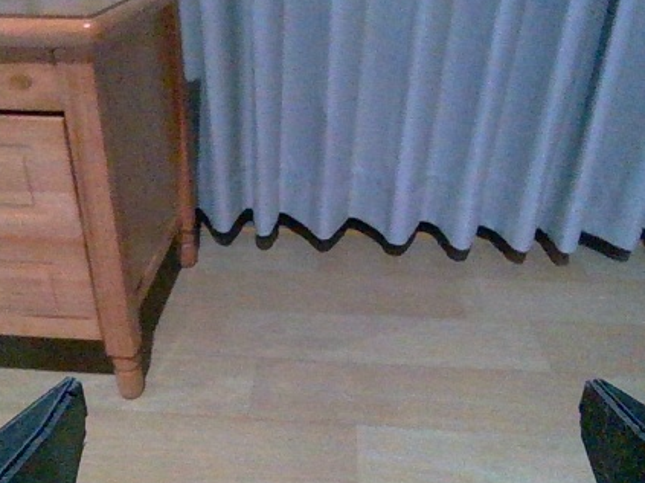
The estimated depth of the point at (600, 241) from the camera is 128.0 centimeters.
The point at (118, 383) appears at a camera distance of 81.8 centimeters.
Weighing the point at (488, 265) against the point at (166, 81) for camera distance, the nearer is the point at (166, 81).
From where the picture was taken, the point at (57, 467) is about 8.5 centimeters away.
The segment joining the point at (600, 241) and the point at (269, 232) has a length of 67.8 centimeters.
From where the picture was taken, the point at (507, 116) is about 104.8 centimeters away.
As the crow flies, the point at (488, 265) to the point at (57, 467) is 115.5 centimeters.
